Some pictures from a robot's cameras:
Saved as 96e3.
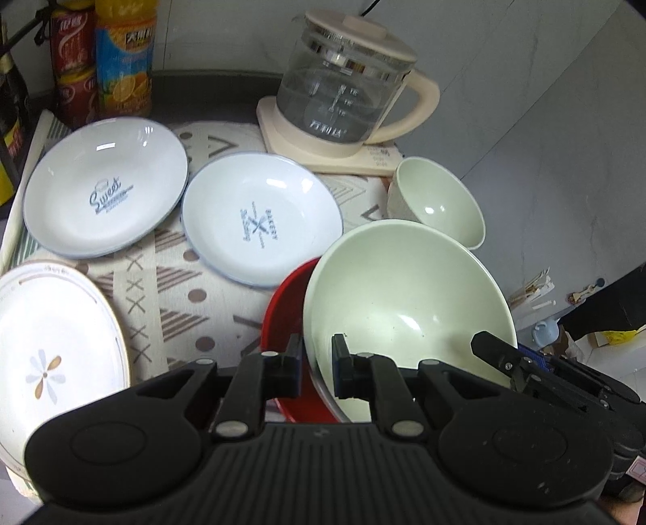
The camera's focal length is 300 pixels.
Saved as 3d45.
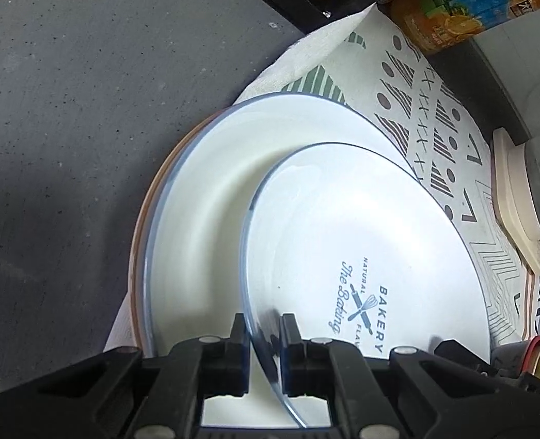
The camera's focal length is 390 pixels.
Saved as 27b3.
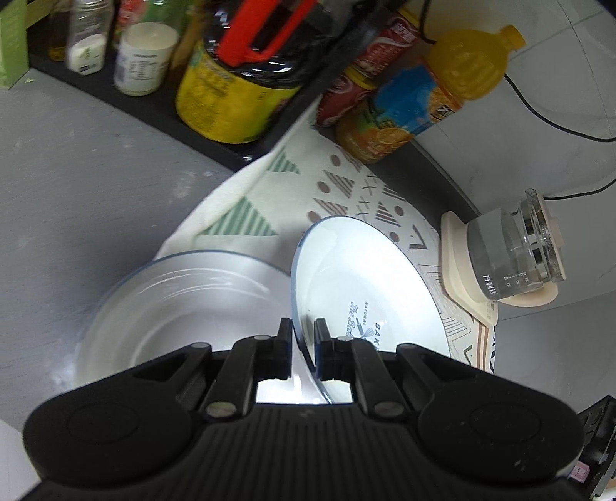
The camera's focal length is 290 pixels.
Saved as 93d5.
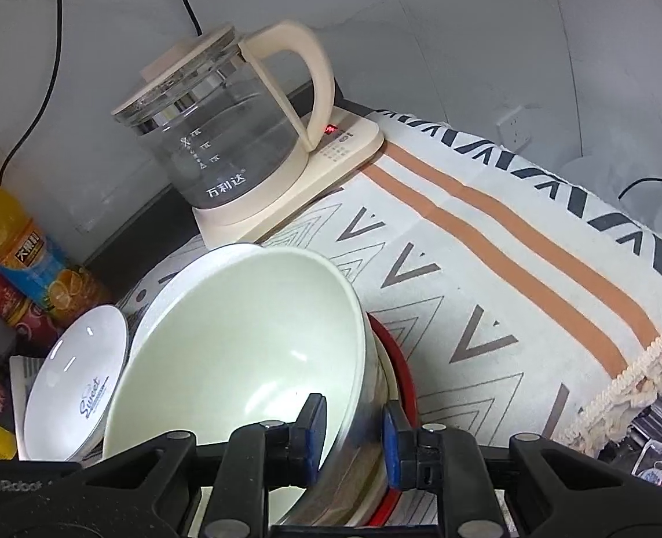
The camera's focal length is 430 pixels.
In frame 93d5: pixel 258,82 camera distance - 37.3 centimetres
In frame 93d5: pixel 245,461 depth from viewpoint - 7.6 centimetres
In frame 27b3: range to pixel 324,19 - 14.5 centimetres
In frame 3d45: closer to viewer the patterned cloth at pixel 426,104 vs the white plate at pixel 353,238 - the white plate
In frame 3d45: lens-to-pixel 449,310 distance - 22.4 centimetres
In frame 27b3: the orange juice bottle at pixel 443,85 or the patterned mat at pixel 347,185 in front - the orange juice bottle
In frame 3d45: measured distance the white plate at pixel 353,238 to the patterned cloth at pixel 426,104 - 23.2 centimetres
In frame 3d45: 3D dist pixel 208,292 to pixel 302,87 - 16.1 centimetres
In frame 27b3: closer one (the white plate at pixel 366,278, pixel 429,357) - pixel 429,357
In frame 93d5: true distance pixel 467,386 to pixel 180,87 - 32.1 centimetres
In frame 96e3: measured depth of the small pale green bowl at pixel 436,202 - 41.0 centimetres
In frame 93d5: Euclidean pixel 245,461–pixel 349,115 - 45.6 centimetres
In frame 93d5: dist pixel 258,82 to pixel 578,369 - 35.0 centimetres
